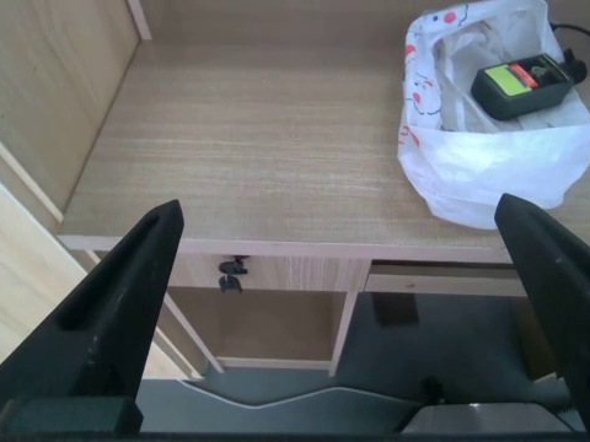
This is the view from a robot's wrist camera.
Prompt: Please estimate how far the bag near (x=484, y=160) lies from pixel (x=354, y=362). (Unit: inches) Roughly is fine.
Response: 31 in.

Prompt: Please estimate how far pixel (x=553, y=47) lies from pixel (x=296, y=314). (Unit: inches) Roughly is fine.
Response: 28 in.

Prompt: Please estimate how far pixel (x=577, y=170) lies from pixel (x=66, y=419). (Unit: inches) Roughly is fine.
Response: 17 in.

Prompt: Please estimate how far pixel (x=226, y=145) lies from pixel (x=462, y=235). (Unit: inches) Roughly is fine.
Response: 11 in.

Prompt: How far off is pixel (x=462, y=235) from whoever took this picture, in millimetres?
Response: 400 mm.

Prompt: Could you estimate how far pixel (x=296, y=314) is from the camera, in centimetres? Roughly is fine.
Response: 98 cm.

